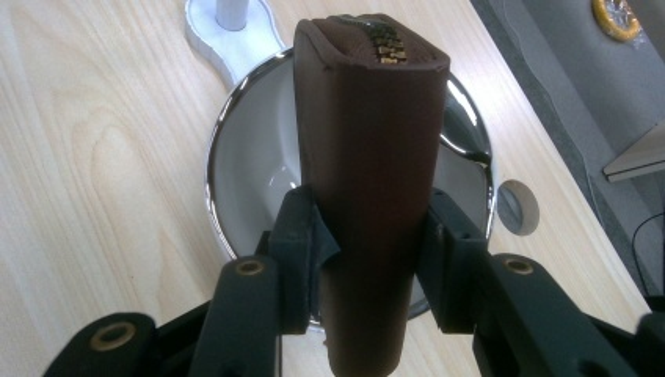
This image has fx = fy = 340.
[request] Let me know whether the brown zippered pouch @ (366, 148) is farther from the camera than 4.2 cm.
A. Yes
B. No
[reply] A.
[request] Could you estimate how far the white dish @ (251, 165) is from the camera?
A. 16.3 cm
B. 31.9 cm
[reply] A.
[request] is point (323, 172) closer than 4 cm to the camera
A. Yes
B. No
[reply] B.
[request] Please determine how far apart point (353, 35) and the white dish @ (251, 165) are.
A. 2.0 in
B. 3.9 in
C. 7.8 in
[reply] B.
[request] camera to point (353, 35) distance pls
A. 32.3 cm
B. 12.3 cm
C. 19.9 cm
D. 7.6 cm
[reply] D.
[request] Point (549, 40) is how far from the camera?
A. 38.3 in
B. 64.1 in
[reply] B.
